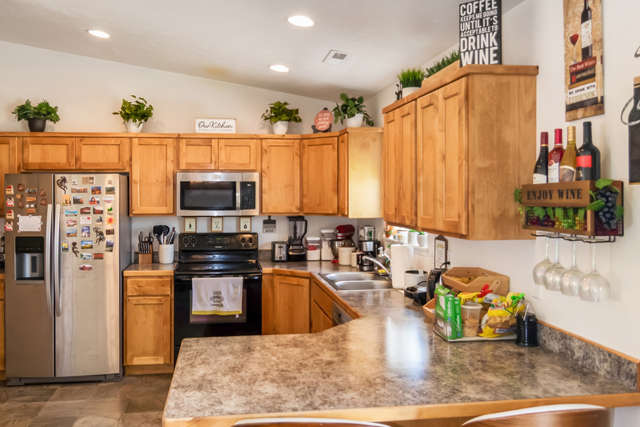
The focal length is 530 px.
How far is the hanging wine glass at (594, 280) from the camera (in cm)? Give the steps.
Opposite edges: (594, 242), (594, 302)
Real span ≈ 20.5 cm
Span in pixels = 302 - 242 = 60 px
Depth = focal length * real span / span in pixels = 530 * 20.5 / 60 = 181.1 cm
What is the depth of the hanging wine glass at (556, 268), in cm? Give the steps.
Opposite edges: (559, 239), (546, 288)
Real span ≈ 19.4 cm
Span in pixels = sqrt((559 - 546)^2 + (288 - 239)^2) = 51 px
Depth = focal length * real span / span in pixels = 530 * 19.4 / 51 = 201.6 cm
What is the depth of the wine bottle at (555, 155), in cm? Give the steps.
Opposite edges: (560, 128), (550, 182)
Real span ≈ 21.0 cm
Span in pixels = sqrt((560 - 550)^2 + (182 - 128)^2) = 55 px
Depth = focal length * real span / span in pixels = 530 * 21.0 / 55 = 202.4 cm
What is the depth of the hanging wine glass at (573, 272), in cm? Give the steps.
Opposite edges: (576, 242), (562, 293)
Real span ≈ 19.3 cm
Span in pixels = sqrt((576 - 562)^2 + (293 - 242)^2) = 53 px
Depth = focal length * real span / span in pixels = 530 * 19.3 / 53 = 193.0 cm
